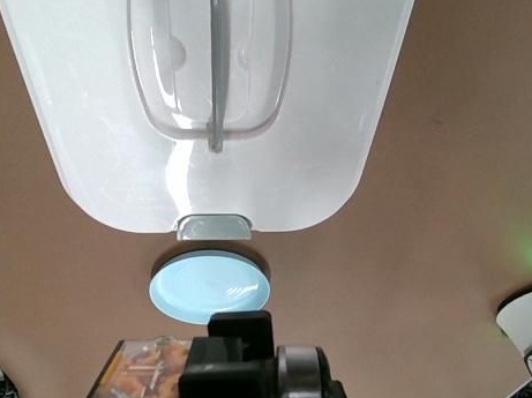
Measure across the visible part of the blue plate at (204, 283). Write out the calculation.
Actual span ≈ 18.2 cm
Edges: (150, 287), (269, 287)
Apparent span = 269 - 150 = 119 px
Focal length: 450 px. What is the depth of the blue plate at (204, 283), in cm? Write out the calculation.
Depth = focal length × actual span / apparent span = 450 × 18.2 / 119 = 68.8 cm
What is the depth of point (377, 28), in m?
0.268
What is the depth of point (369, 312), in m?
0.790
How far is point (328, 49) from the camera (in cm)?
27.7
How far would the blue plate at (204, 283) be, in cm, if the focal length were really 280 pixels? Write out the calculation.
Depth = focal length × actual span / apparent span = 280 × 18.2 / 119 = 42.8 cm
